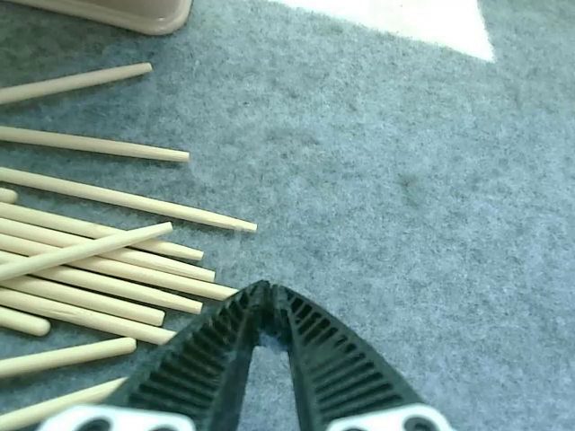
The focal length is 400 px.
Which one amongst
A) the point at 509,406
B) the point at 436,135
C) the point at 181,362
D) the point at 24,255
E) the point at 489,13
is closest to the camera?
the point at 181,362

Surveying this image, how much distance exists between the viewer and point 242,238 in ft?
0.570

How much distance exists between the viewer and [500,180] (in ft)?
0.729

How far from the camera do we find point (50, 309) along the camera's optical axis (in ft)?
0.468

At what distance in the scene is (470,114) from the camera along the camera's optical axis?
0.779 ft

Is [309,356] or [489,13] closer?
[309,356]

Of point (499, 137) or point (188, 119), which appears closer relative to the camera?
point (188, 119)

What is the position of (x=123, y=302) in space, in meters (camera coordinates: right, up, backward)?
(-0.064, -0.032, -0.149)

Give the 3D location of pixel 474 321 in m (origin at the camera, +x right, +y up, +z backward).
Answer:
(0.080, -0.048, -0.185)

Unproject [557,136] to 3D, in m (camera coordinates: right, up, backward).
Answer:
(0.159, 0.049, -0.248)

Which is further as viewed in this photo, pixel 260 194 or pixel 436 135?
pixel 436 135

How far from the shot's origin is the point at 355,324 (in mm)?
171

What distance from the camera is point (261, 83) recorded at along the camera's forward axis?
0.209 metres

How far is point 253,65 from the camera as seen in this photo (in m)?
0.212

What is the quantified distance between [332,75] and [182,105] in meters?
0.084

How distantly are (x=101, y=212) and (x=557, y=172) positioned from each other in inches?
9.51

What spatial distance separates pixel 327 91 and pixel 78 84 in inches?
4.72

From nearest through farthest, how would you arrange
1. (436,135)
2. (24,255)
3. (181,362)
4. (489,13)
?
(181,362) < (24,255) < (436,135) < (489,13)

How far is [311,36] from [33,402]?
0.701 feet

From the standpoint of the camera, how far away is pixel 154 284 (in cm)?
15.6

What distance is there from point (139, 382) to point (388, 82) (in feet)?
0.669

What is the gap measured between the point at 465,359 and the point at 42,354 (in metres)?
0.165

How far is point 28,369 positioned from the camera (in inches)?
5.31
